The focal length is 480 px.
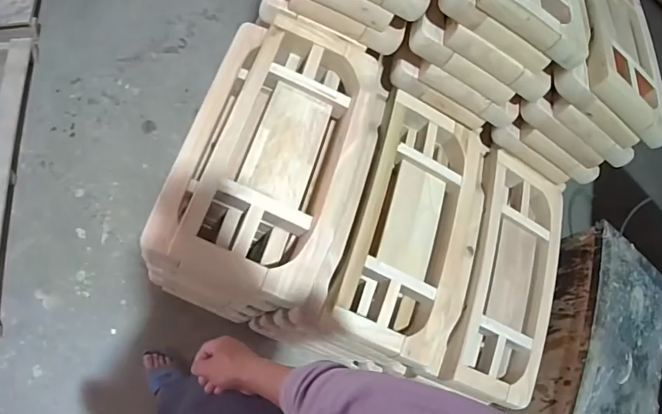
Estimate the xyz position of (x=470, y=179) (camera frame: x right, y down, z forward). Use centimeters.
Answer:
(31.4, -6.4, 102.3)

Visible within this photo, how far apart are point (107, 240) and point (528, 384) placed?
1.17 meters

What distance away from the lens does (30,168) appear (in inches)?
47.73

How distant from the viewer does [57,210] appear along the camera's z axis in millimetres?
1197

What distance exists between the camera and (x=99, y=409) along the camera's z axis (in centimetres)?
107.4

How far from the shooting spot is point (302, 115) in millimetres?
857

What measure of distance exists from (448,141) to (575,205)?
130.1 cm

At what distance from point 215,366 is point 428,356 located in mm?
450

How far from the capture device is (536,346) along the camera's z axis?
0.95 meters

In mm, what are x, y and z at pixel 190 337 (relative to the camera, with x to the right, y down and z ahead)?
(-388, 371, 1261)

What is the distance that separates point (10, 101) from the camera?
3.763ft

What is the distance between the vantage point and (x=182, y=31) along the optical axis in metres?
1.53

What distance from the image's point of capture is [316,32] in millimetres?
919

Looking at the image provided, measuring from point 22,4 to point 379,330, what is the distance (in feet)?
4.71

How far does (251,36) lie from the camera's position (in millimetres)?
935

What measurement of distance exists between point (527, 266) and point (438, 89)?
437 mm

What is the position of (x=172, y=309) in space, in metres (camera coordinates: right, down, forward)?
(-0.444, 0.291, 1.266)
